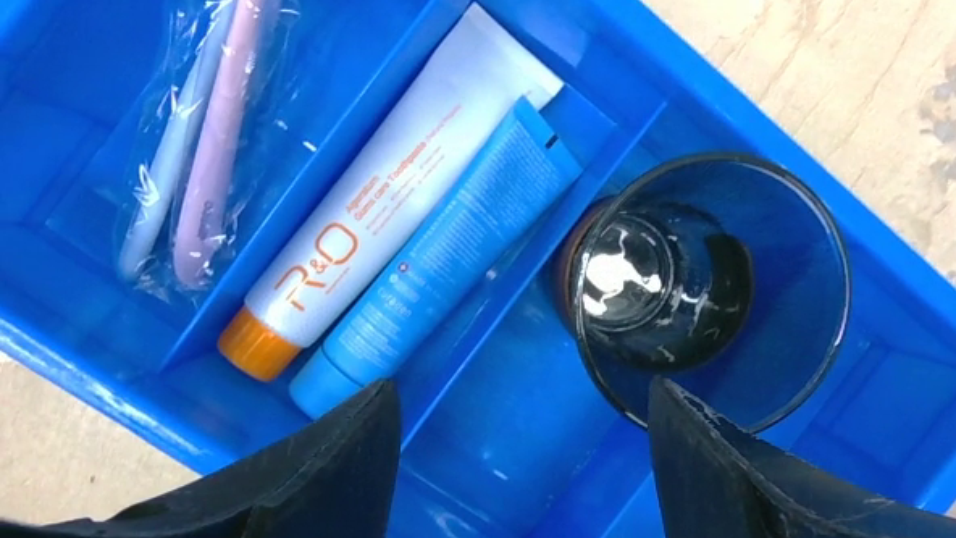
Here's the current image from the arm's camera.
Query: Estimate how much forward motion is left before the fingertips come level with the white toothpaste tube at pixel column 478, row 70. Use m. Format: JSON
Result: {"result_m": 0.156}
Query: Along the gripper's forward direction, how far do the fingertips have left to the pale blue toothpaste tube at pixel column 522, row 167? Use m. Format: JSON
Result: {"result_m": 0.127}
Query: Which way is the white toothpaste tube at pixel column 478, row 70 from the gripper, left or right? Format: JSON
Result: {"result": "left"}
Query: 0.23 m forward along the gripper axis — would that still leave it short of the toothbrush at pixel column 199, row 230? Format: JSON
Result: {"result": false}
Query: what sideways move puts the gripper in line with the toothbrush at pixel column 199, row 230? Use m. Format: JSON Count right as positive.
Result: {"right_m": -0.121}
